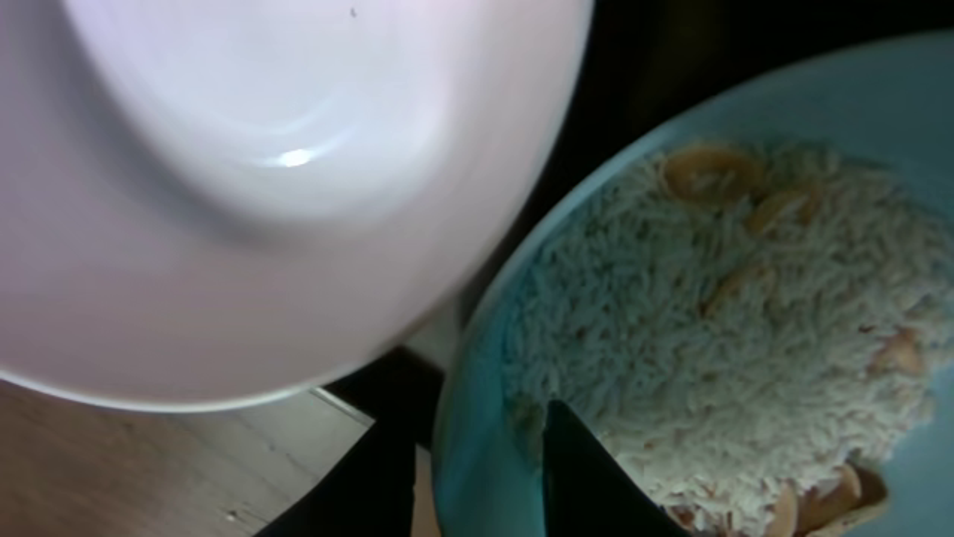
For a straight-on approach to the light-blue bowl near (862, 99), shift the end effector 2.7 in to the right and 2.5 in up.
In the pointing direction, the distance still to close between the jaws and the light-blue bowl is 0.6 in.
